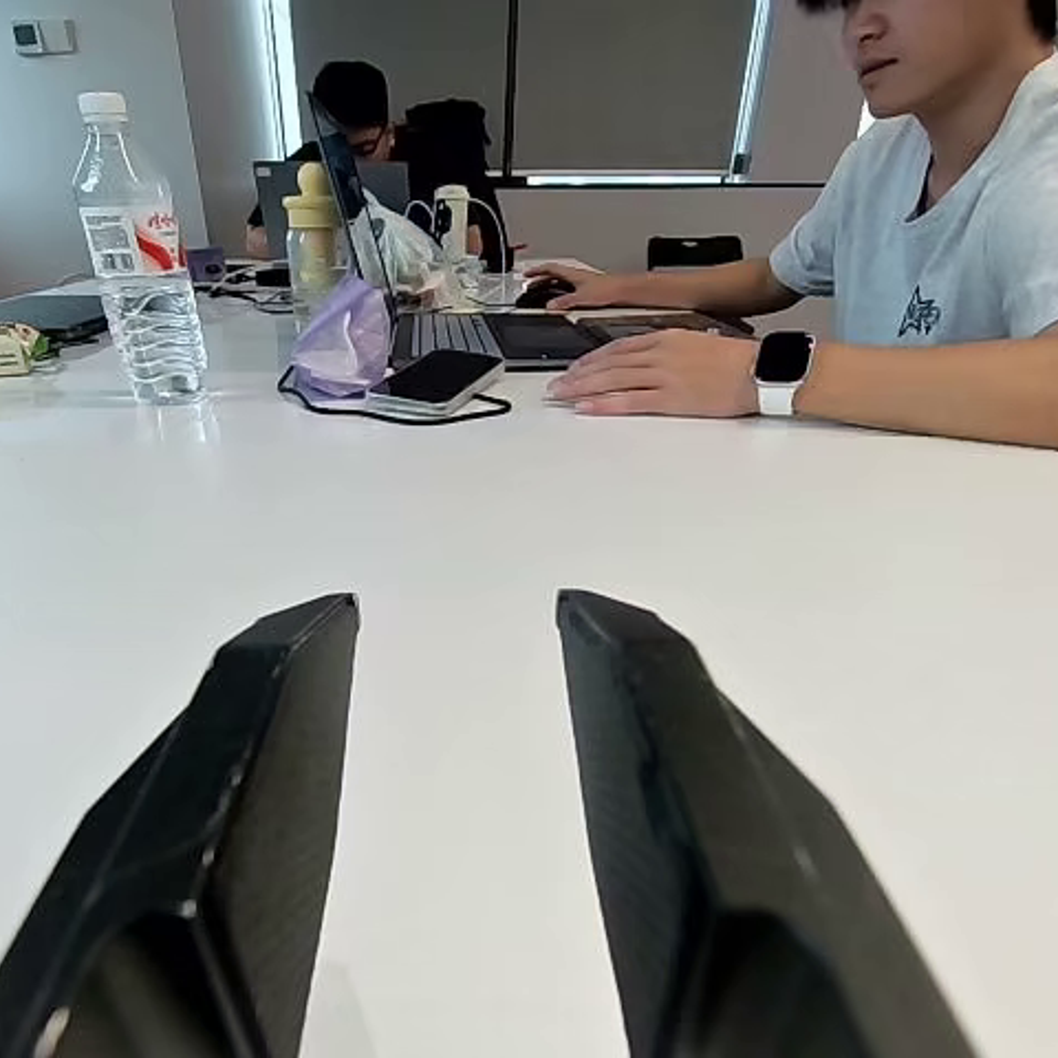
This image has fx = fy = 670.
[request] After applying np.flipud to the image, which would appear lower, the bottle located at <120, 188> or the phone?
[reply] the bottle
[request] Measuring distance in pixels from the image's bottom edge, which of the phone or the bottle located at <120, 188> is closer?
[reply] the phone
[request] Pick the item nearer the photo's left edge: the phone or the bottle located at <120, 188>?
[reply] the bottle
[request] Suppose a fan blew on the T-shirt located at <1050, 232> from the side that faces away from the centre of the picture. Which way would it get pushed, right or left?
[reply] left
